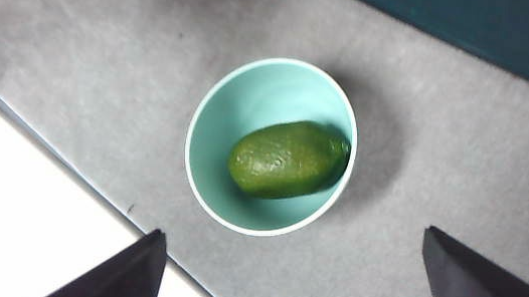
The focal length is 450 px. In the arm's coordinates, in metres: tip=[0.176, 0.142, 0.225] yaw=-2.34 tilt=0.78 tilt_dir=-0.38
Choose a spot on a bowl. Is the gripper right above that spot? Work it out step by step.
Bowl: at (249, 95)
Going straight down, the gripper lands at: (397, 274)
Error right in the image ≈ -0.096 m
Error up in the image ≈ 0.126 m
Image right, in the arm's axes = (cos(yaw), sin(yaw)) = (cos(-2.34), sin(-2.34)) = (-0.696, -0.718)
Image up, in the arm's axes = (-sin(yaw), cos(yaw)) = (0.718, -0.696)
Move = error right × image right + error up × image up = -0.096 × (-0.696, -0.718) + 0.126 × (0.718, -0.696) = (0.157, -0.019) m
Target = tip + move = (0.176, 0.142) + (0.157, -0.019) = (0.333, 0.123) m
Length of the move = √(0.157² + (-0.019)²) = 0.158 m
Lined up (within 0.02 m)? 0.158 ≥ 0.02, so no
